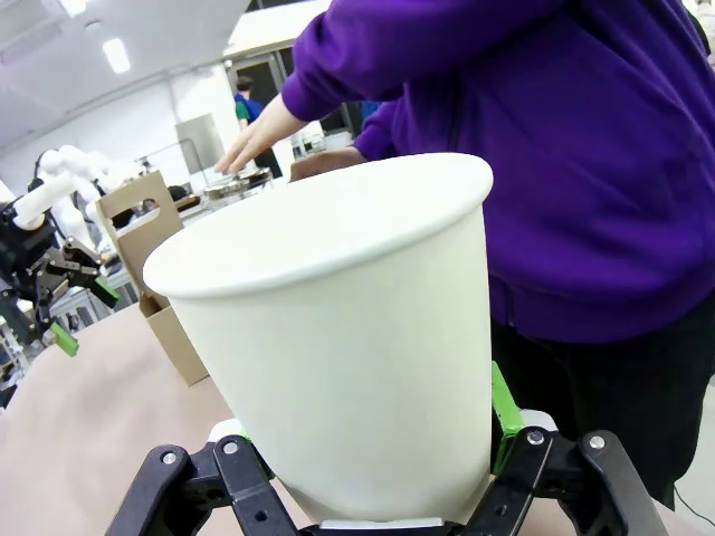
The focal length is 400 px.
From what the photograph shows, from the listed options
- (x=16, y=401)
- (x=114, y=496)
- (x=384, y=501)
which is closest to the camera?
(x=384, y=501)

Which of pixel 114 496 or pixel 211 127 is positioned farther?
pixel 211 127

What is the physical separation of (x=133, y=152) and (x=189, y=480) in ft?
21.091

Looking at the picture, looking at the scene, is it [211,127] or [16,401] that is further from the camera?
[211,127]

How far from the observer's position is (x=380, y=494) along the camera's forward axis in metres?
0.087

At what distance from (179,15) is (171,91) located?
2.408 meters

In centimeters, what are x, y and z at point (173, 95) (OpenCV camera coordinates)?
(-276.9, -275.7, 530.6)

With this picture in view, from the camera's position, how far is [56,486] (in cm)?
28.9

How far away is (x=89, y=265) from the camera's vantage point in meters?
0.427

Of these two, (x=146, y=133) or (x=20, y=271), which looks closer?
(x=20, y=271)

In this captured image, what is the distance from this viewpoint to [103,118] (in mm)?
4945

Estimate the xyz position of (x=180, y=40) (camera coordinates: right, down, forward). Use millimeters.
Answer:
(-2091, -2806, 3935)

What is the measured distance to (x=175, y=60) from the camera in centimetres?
467.0

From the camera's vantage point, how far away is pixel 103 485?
28.5cm

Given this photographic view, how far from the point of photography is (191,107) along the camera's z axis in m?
5.464

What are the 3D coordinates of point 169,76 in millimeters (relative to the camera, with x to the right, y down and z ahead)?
(-2854, -3061, 5215)

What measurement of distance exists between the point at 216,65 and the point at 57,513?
657.4 cm

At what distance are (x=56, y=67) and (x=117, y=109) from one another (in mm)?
2355

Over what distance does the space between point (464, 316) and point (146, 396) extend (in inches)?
17.51

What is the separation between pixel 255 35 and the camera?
532.4 cm

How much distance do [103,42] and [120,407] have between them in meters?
4.096

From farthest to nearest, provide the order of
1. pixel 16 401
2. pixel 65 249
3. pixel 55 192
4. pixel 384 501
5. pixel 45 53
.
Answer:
pixel 45 53 > pixel 16 401 > pixel 65 249 > pixel 55 192 > pixel 384 501

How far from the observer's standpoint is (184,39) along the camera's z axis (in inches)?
156.22
